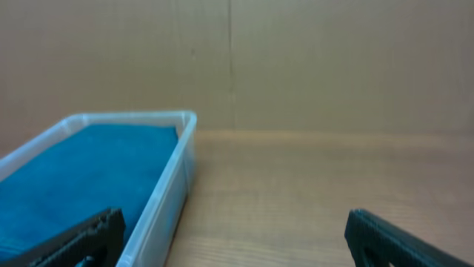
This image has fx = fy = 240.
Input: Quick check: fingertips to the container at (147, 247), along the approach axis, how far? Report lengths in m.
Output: 0.114 m
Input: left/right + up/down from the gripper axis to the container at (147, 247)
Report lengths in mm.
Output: left by 97 mm; down by 152 mm
